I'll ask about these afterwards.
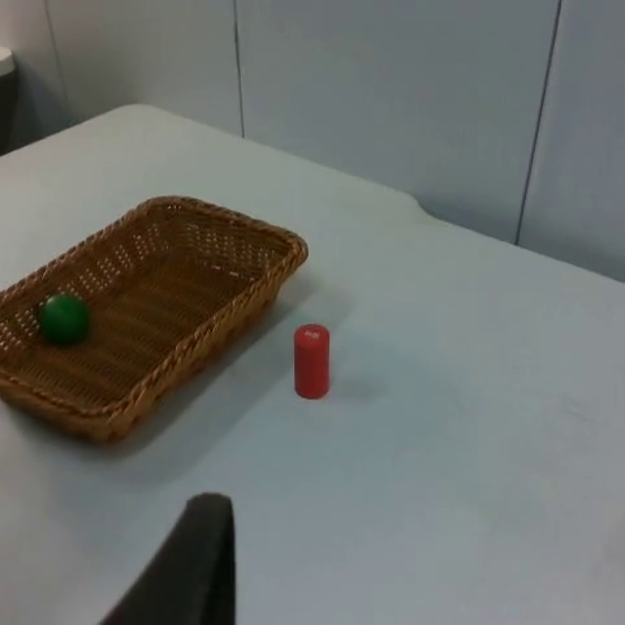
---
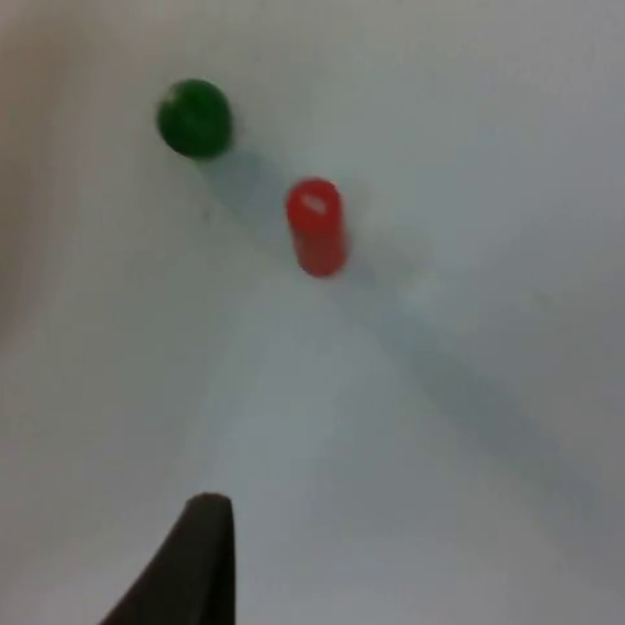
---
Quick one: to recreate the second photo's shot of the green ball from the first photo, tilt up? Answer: no
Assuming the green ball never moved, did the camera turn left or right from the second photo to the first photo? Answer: right
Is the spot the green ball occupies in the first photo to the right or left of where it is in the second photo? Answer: left
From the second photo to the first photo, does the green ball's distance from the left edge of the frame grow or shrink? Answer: shrink
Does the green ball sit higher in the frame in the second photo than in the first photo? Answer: yes
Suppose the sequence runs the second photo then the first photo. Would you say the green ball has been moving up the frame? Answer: no
